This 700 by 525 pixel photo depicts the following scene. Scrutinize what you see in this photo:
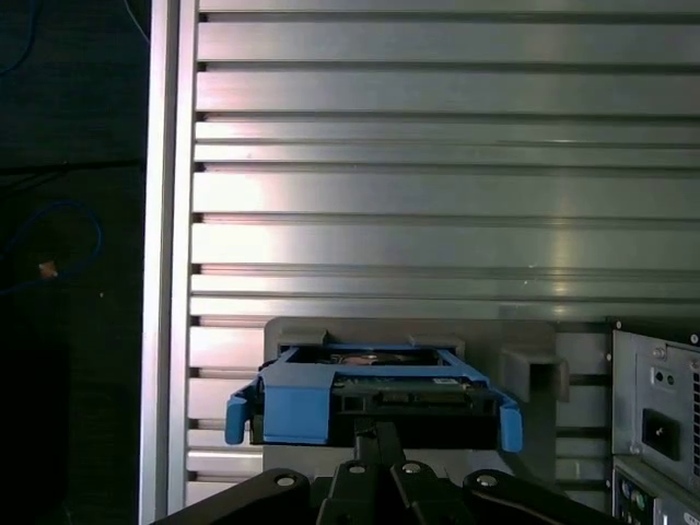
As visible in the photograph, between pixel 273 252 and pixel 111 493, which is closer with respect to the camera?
pixel 273 252

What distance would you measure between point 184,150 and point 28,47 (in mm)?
1238

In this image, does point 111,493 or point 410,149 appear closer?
point 410,149

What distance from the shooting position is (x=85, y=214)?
1.156 metres

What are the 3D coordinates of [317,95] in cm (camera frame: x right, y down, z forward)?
(-2.5, -13.3, 33.4)

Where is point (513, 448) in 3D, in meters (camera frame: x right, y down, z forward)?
(0.062, 0.069, 0.162)

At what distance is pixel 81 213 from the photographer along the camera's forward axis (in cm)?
115.6

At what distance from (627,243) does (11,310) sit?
140.0 centimetres

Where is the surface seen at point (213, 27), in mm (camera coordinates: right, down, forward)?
(-107, -189, 337)

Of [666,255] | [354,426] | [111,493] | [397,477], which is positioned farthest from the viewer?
[111,493]

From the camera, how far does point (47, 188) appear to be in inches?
45.70

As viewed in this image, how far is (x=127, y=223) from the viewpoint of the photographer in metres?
1.149

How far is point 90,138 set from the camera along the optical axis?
116.3cm

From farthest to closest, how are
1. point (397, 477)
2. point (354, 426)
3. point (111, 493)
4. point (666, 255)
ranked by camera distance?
point (111, 493)
point (666, 255)
point (354, 426)
point (397, 477)

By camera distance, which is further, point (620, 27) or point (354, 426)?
point (620, 27)

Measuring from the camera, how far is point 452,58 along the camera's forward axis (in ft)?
1.088

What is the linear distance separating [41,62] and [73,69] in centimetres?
9.3

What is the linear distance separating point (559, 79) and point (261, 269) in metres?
0.272

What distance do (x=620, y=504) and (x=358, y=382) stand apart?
245 millimetres

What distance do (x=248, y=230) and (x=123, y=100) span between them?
107.7 cm

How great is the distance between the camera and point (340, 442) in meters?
0.174

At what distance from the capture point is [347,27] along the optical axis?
0.334 meters

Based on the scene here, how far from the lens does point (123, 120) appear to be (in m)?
1.161
